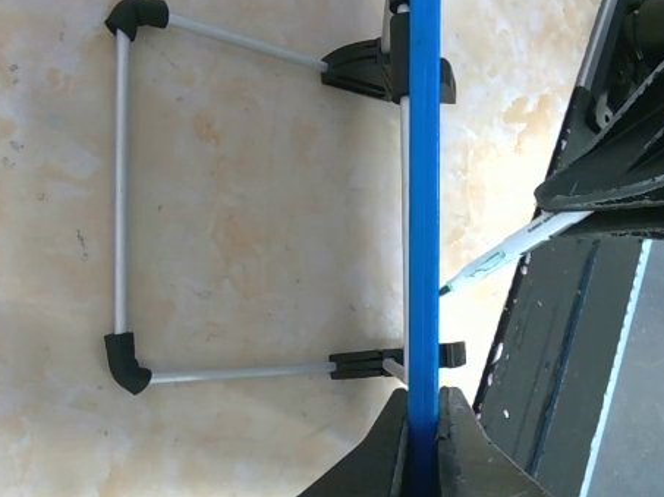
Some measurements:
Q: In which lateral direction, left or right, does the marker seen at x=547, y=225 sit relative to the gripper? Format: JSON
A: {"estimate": "right"}
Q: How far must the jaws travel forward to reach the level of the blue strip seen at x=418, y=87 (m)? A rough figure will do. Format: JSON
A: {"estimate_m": 0.03}
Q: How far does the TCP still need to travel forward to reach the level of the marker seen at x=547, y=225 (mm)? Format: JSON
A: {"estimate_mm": 110}
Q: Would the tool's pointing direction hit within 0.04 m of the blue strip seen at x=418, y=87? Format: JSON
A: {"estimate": false}
